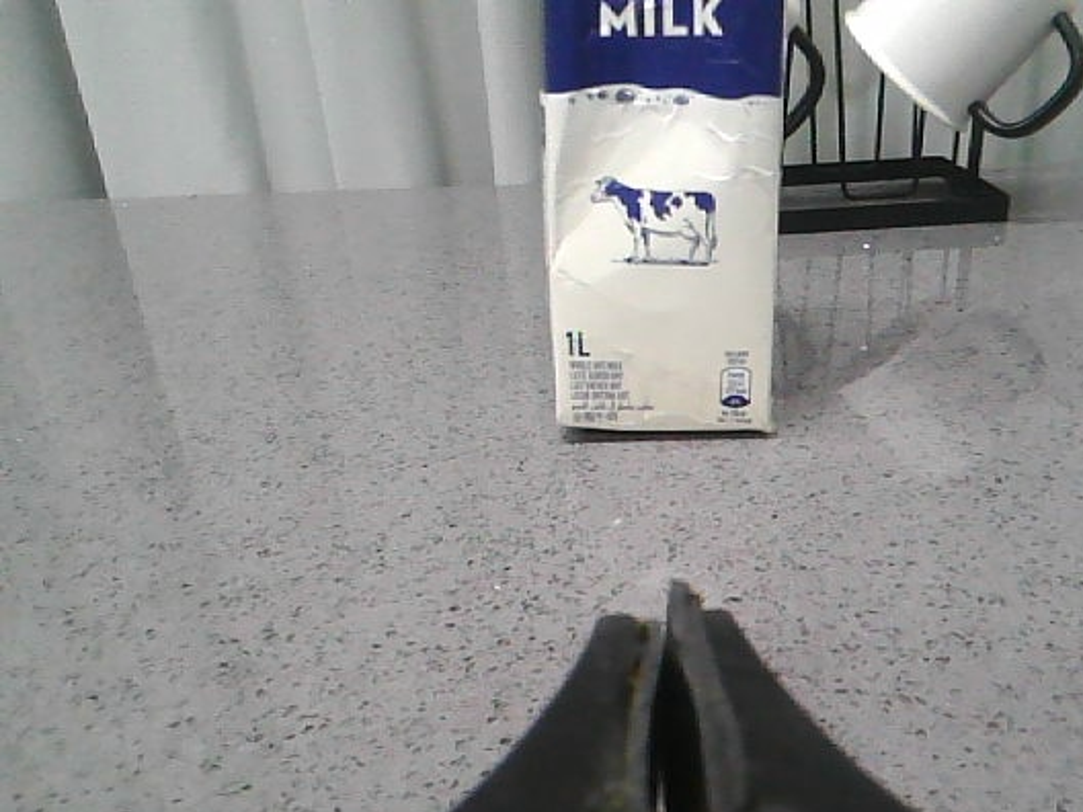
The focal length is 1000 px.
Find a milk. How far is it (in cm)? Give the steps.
Position in the image: (663, 111)
Opposite edges: (546, 215), (776, 215)
Size in pixels = 776 - 546 = 230 px
Real size ≈ 7.1 cm
Depth = focal length × real size / size in pixels = 1000 × 7.1 / 230 = 30.9 cm
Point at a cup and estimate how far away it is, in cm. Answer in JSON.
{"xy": [946, 52], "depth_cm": 52.0}
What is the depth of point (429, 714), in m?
0.225
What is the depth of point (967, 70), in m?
0.527
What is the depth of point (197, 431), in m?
0.369
